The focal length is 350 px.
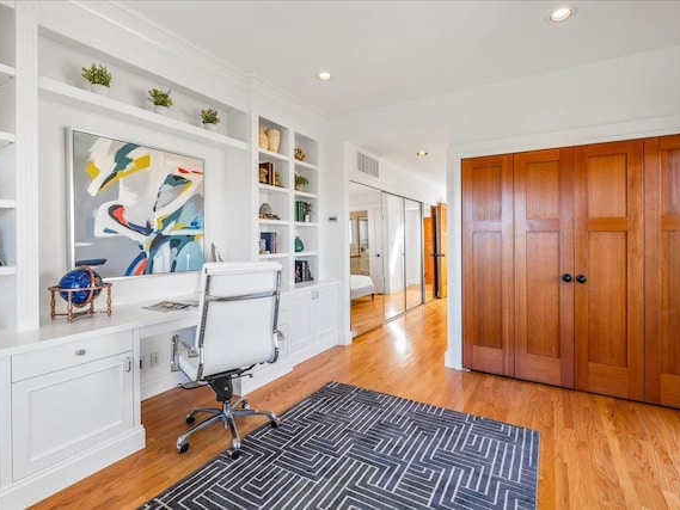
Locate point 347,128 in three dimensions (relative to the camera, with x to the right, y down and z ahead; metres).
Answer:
(0.09, -1.55, 4.31)

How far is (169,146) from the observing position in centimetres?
309

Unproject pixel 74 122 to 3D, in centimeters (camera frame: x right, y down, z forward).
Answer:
(-184, -92, 251)

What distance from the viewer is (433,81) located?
337cm

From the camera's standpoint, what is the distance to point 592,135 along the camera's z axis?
2.85 m

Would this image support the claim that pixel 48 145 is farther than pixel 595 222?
No

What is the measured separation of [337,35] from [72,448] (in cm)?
311

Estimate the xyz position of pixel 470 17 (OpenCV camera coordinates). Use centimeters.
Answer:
(90, -163, 240)

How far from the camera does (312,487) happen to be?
1.83 meters

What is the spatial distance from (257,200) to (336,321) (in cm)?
178

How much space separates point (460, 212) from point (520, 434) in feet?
6.44

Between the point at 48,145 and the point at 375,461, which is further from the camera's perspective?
the point at 48,145

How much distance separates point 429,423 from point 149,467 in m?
1.75

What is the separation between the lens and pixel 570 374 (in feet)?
9.68

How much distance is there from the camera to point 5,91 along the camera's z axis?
2.07 metres

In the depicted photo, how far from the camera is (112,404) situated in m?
2.10

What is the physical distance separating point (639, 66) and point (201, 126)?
3774 mm

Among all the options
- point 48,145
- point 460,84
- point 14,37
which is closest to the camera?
point 14,37

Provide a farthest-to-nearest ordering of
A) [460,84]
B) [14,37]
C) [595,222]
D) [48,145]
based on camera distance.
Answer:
[460,84] → [595,222] → [48,145] → [14,37]

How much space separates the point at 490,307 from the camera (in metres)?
3.31

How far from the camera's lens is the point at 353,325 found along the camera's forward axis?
4.69 m

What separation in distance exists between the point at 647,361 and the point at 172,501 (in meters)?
3.35

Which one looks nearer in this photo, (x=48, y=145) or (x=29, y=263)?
(x=29, y=263)
